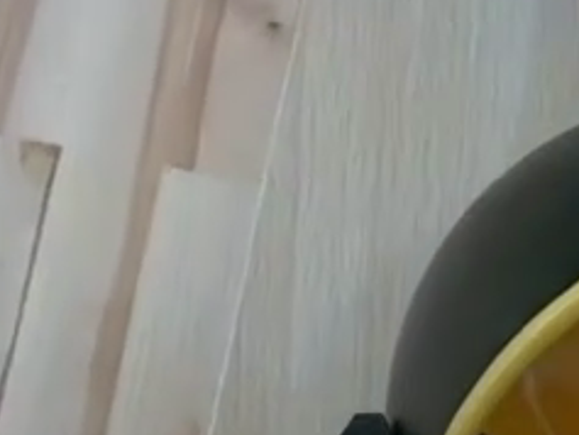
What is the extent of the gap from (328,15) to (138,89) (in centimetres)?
16.8

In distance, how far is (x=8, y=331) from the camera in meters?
0.332

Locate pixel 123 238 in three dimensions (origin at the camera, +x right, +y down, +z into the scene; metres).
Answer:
(-0.071, 0.010, 0.345)

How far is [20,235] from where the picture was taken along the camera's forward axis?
34.3 cm

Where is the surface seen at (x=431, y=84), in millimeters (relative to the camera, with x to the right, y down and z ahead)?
(37, -34, 210)

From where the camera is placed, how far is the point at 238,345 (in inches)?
7.50

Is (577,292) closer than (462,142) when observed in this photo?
Yes

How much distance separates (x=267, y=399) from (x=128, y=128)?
200mm

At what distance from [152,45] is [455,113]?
197mm

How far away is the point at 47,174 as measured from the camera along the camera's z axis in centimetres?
35.0

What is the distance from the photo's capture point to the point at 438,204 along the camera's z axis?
202 millimetres

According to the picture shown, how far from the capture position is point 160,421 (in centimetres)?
32.6

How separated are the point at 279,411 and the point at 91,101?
21.5cm

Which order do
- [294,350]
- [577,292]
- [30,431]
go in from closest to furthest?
[577,292] → [294,350] → [30,431]

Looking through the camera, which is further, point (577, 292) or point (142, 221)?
point (142, 221)

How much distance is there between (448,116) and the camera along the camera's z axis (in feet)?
0.682

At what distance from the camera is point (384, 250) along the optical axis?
0.198 metres

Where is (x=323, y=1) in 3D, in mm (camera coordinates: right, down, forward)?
(9, -56, 215)

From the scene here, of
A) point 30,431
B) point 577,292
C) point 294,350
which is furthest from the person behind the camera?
point 30,431

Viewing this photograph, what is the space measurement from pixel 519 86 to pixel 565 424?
0.104 meters

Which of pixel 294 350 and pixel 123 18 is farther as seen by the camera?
pixel 123 18

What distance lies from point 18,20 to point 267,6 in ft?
0.362

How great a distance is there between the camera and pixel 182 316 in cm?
33.7
